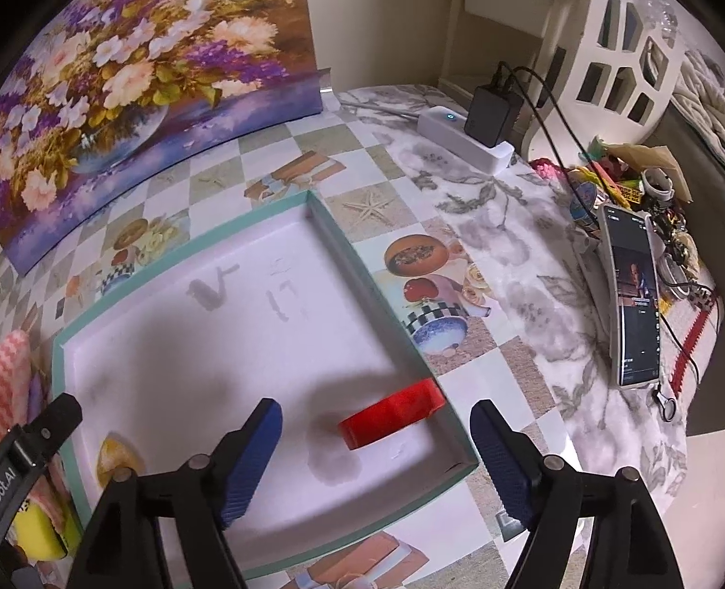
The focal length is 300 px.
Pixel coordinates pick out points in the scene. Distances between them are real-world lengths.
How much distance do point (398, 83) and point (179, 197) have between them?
397 millimetres

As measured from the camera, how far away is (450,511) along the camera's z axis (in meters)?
0.141

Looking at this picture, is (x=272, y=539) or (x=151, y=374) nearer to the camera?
(x=272, y=539)

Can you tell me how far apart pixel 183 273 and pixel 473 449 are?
0.248 meters

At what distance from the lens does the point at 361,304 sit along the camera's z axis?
0.673 ft

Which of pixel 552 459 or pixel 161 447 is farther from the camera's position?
pixel 161 447

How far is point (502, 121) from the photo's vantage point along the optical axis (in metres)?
0.235

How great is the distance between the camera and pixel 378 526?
0.382 ft

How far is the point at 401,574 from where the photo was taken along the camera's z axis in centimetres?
11.9

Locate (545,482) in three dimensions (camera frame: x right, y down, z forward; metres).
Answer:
(0.050, 0.050, 0.057)

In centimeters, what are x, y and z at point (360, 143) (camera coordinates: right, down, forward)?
(-0.4, -17.2, 30.4)

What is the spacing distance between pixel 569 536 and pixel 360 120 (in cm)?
41.0

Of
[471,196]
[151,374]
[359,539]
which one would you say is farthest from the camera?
[471,196]

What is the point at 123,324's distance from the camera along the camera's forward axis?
0.197 m

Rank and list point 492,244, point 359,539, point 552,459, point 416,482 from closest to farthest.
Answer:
point 552,459
point 359,539
point 416,482
point 492,244

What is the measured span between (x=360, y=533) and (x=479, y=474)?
0.280 feet

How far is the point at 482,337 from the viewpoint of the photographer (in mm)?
197

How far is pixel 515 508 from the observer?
2.32 inches

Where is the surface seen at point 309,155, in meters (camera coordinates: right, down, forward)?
(-0.058, -0.152, 0.292)

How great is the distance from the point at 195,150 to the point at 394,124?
25.9cm

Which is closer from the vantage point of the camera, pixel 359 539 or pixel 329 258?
pixel 359 539

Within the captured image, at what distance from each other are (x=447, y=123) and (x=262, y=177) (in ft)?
0.702

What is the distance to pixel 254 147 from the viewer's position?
1.014 ft
